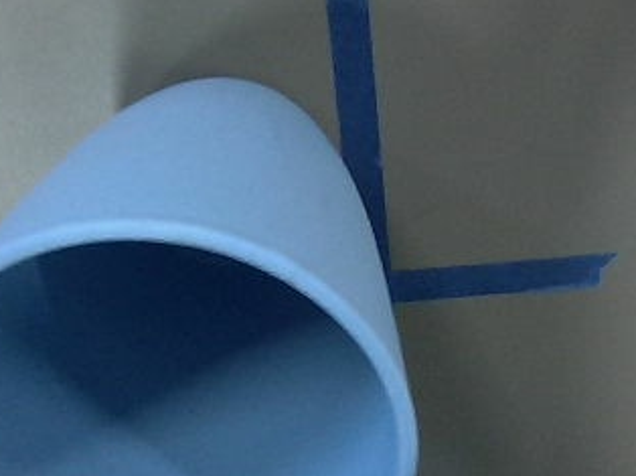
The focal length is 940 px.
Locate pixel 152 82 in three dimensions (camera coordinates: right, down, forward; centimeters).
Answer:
(-4.0, -3.8, 22.7)

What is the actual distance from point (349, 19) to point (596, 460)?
0.497 ft

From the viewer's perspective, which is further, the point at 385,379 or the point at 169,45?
the point at 169,45

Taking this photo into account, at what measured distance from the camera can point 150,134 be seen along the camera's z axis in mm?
169

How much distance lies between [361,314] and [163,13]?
11.4 cm

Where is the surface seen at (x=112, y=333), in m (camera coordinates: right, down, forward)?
(-0.046, 0.021, 0.212)

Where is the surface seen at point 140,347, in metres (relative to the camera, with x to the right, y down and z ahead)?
(-0.040, 0.025, 0.215)

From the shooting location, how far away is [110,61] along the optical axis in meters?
0.23

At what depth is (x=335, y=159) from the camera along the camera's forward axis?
21.1cm

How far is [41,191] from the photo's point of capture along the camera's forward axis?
0.16 metres

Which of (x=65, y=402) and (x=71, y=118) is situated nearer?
(x=65, y=402)

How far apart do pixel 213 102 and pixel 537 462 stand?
15.3 cm

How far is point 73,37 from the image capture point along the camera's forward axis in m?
0.22

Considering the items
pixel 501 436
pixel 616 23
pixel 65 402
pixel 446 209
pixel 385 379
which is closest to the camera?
pixel 385 379

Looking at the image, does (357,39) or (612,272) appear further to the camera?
(612,272)

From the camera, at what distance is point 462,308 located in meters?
0.26

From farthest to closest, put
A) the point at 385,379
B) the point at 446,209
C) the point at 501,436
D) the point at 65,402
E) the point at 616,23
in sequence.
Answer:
the point at 501,436, the point at 446,209, the point at 616,23, the point at 65,402, the point at 385,379

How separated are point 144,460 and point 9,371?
3.3 cm

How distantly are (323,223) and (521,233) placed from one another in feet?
0.34

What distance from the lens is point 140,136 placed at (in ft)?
0.55

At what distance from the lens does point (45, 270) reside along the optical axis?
199mm

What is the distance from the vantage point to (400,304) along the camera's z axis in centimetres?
25.5
